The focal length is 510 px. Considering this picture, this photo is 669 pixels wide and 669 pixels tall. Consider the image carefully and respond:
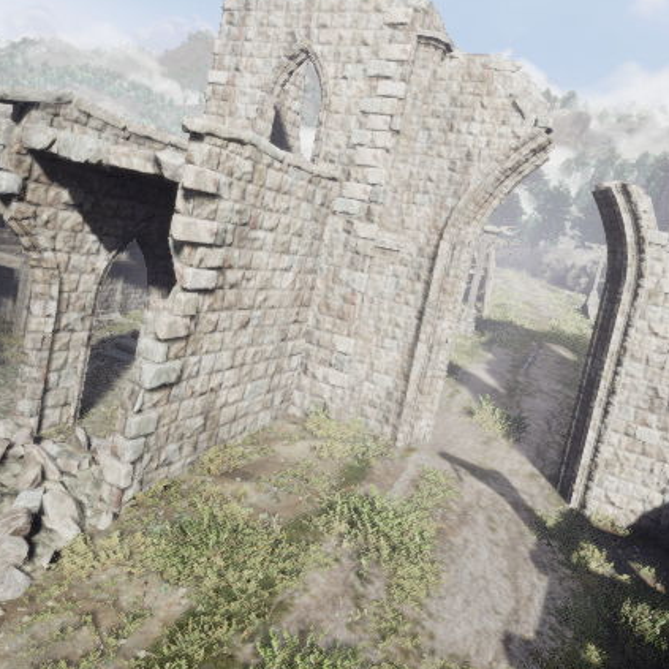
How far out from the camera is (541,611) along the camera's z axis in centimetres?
804

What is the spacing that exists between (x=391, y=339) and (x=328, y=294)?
1.92 m

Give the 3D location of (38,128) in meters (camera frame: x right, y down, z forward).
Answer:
(-5.12, -3.60, 8.53)

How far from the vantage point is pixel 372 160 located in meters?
11.8

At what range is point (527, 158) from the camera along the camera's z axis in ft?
35.2

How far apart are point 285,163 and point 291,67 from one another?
4370 millimetres

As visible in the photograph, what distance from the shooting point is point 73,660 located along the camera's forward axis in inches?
253

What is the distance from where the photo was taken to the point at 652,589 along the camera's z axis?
821cm

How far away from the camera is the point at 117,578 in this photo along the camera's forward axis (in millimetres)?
7548

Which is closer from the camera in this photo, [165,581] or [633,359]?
[165,581]

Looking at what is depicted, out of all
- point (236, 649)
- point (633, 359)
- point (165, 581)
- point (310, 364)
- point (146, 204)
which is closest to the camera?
point (236, 649)

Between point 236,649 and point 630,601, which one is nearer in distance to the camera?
point 236,649

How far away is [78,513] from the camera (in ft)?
27.6

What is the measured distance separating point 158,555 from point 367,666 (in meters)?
3.44

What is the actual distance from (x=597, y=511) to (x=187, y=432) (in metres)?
8.52

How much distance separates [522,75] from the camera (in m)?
10.8

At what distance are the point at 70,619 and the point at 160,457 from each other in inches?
115

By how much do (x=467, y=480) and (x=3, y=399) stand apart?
1097cm

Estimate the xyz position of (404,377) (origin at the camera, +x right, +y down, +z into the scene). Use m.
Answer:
(1.70, 0.96, 12.43)

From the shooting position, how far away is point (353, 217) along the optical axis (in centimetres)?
1218

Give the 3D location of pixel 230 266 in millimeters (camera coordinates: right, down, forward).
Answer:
(-1984, -1349, 9609)

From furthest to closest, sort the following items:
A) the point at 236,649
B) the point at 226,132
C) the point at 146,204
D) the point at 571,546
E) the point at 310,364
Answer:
the point at 310,364 > the point at 146,204 > the point at 571,546 > the point at 226,132 > the point at 236,649

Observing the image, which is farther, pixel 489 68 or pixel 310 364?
pixel 310 364
